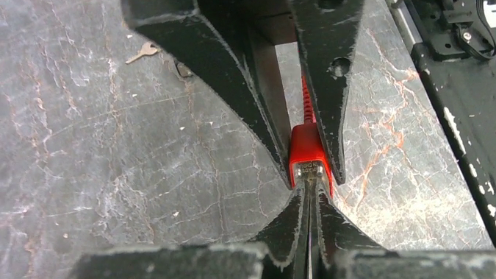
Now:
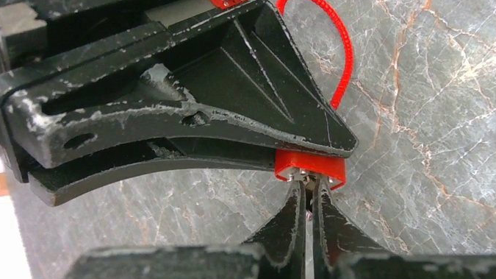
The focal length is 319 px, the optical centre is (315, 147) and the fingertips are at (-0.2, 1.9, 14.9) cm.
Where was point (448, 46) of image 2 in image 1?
[408, 179]
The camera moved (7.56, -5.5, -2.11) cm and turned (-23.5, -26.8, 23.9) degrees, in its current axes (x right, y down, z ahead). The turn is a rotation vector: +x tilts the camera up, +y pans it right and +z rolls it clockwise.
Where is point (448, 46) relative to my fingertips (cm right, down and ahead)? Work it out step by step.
Match in image 1: (408, 179)
Lens distortion: small
With the camera's turn undone = (408, 179) rotated by (23.5, 26.8, -23.9) degrees = (603, -67)
Disparity in x = 603 − 448 = 155 px
Pixels from centre = 603 − 315 = 288 px
Depth = (focal length × move right − pixels from centre × move ahead) / disparity = (319 × 7.56 − 288 × (-2.11)) / 155 = (2411.64 − (-607.68)) / 155 = 3019.32 / 155 = 19.5 cm
Right of the camera = (x − centre x) × depth / focal length = (448 − 315) × 19.5 / 319 = 8.1 cm
Down from the camera = (y − centre y) × depth / focal length = (46 − 147) × 19.5 / 319 = -6.2 cm
Offset = (right, down, depth) − fingertips = (8.1, -6.2, 19.5) − (-0.2, 1.9, 14.9) = (8.3, -8.1, 4.6) cm
Between the fingers? no
